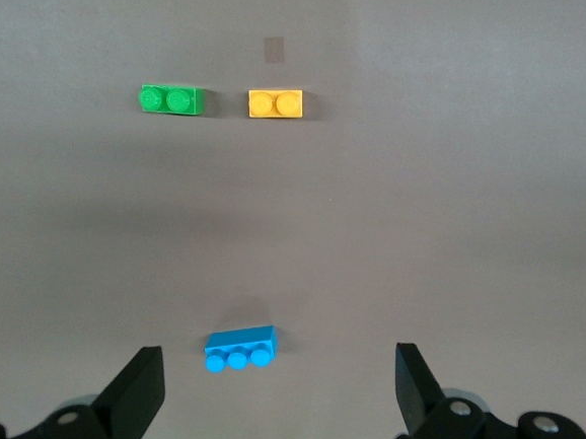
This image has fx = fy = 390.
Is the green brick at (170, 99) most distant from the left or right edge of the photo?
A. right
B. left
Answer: A
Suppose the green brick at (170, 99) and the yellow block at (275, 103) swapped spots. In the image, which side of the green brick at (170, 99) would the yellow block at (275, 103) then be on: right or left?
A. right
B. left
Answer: B
